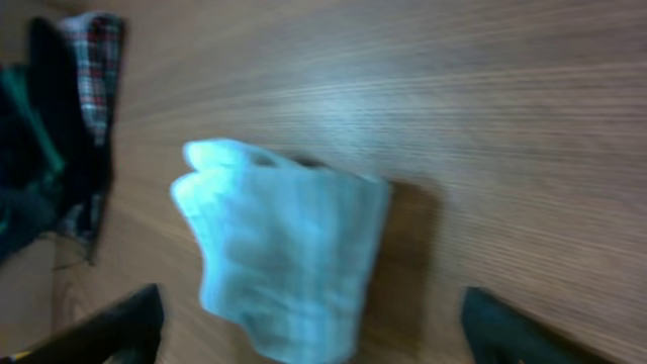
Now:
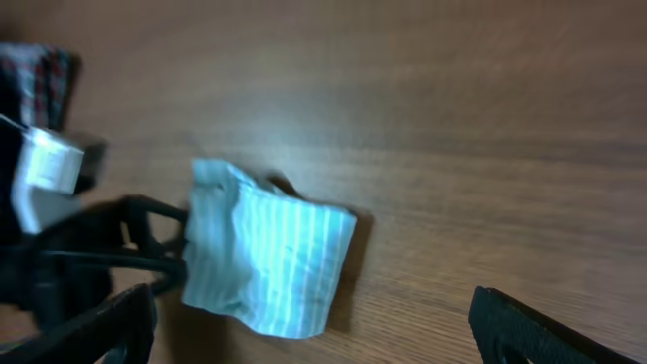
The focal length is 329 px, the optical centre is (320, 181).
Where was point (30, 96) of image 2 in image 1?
[86, 64]
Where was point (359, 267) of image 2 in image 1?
[433, 247]
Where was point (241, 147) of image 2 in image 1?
[278, 92]
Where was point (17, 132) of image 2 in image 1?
[77, 102]
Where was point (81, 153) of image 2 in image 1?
moved
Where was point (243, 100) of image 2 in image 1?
[279, 33]
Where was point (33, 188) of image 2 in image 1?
moved
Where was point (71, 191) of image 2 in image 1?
moved
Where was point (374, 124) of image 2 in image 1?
[458, 33]
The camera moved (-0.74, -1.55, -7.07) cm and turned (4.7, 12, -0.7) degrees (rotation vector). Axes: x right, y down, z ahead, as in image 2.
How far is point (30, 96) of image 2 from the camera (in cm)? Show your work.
Match in image 1: (86, 64)
Lens distortion: small
With the camera's turn undone = (86, 64) rotated by (-4.7, -12, 0.7) degrees = (-27, 70)
Parallax in x = -27 - 30 = -57 px
Pixels from centre = -27 - 320 = -347 px
Depth = (focal length * move right - pixels from centre * move ahead) / parallax = (329 * (-0.74) - (-347) * (-7.07)) / (-57) = (-243.46 - 2453.29) / (-57) = -2696.75 / (-57) = 47.3 cm
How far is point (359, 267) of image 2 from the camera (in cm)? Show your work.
Match in image 1: (433, 247)
Lens distortion: small
With the camera's turn undone = (433, 247) rotated by (-4.7, -12, 0.7) degrees = (361, 273)
Parallax in y = 273 - 267 = 6 px, too small to triangulate
Depth by eye: about 23.9 cm
